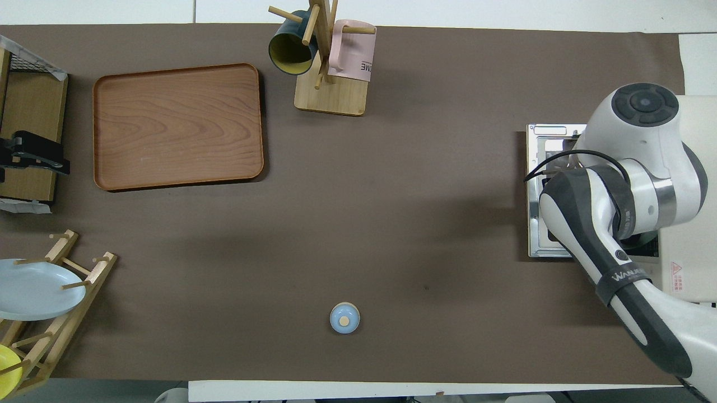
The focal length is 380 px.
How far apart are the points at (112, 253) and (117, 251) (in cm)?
1.0
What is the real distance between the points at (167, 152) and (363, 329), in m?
0.586
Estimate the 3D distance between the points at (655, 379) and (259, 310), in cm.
86.6
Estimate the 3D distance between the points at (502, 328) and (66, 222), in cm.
99.0
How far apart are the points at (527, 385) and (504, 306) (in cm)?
17.2
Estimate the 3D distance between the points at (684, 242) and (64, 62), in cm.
131.9
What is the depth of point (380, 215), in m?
0.850
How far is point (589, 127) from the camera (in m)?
0.515
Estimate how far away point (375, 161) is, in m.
0.860
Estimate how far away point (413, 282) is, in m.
0.840
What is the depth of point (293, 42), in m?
0.754
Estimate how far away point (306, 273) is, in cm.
83.9
